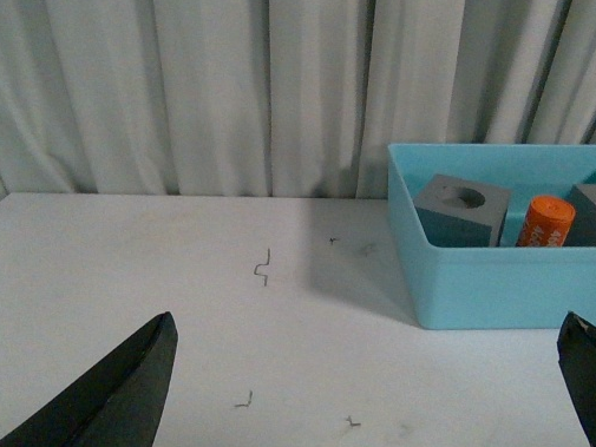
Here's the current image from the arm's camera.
In the depth comparison of the spot at <570, 295> and the spot at <190, 426>, the closer one is the spot at <190, 426>.
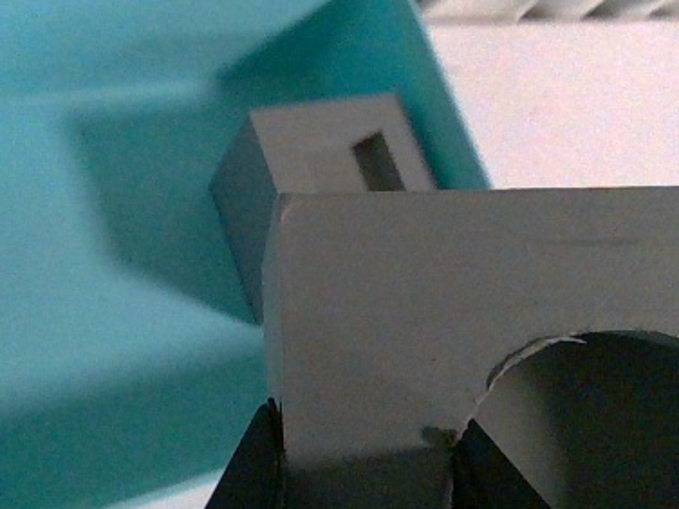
In the depth comparison of the spot at <251, 67> and the spot at <47, 399>, the closer one is the spot at <47, 399>.
